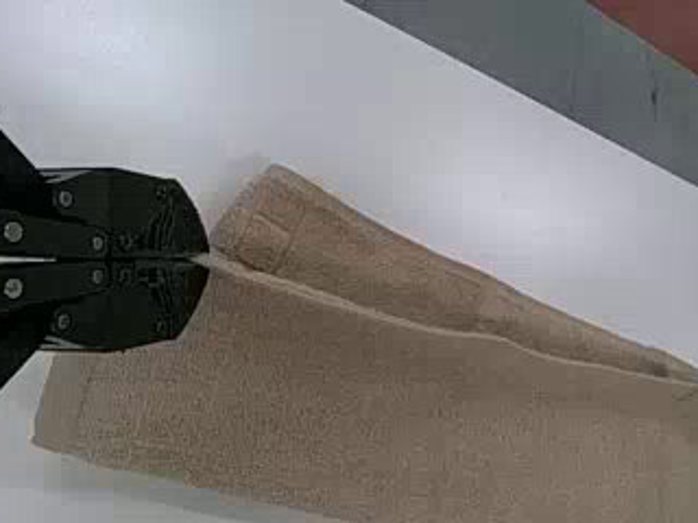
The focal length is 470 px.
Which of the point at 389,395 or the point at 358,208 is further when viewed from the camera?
the point at 358,208

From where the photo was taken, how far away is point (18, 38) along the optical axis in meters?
0.290

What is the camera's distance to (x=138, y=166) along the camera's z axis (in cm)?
29.5

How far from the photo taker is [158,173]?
11.71 inches

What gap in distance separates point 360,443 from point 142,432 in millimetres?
120

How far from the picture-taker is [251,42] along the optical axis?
345 mm

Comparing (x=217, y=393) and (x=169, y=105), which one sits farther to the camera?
(x=169, y=105)

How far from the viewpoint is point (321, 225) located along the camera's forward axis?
12.57 inches

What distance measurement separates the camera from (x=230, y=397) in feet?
0.853

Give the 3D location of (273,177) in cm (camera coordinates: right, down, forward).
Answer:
(-5.0, -5.6, 31.6)

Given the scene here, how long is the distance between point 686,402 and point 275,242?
1.185ft

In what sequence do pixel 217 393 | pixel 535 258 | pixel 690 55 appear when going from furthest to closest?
pixel 690 55, pixel 535 258, pixel 217 393

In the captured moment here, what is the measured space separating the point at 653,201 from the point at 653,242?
0.046 meters

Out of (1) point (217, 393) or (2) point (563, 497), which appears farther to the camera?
(2) point (563, 497)

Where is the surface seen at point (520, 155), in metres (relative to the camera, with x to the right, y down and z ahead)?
(0.151, -0.093, 0.409)

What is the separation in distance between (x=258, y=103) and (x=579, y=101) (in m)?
1.726

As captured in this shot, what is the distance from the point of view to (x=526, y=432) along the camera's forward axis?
0.321 m

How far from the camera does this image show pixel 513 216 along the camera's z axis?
388mm

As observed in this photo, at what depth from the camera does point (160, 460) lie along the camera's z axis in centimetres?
24.7

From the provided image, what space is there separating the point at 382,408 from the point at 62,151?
24.4cm

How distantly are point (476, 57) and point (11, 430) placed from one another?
65.52 inches

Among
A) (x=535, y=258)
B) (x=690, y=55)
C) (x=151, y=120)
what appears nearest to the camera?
(x=151, y=120)

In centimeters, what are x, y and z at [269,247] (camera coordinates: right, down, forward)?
(-5.1, -0.9, 30.5)
